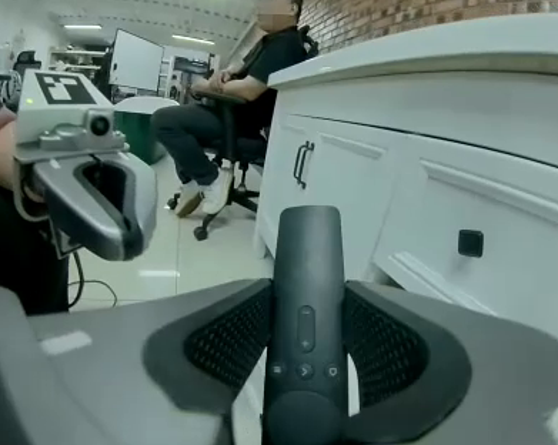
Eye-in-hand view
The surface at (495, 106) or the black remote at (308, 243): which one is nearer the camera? The black remote at (308, 243) sits closer.
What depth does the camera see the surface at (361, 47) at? About 277 millimeters from the camera.
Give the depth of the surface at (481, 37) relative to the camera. It's roughly 109 millimeters from the lens.
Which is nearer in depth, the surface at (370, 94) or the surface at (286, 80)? The surface at (370, 94) is in front.
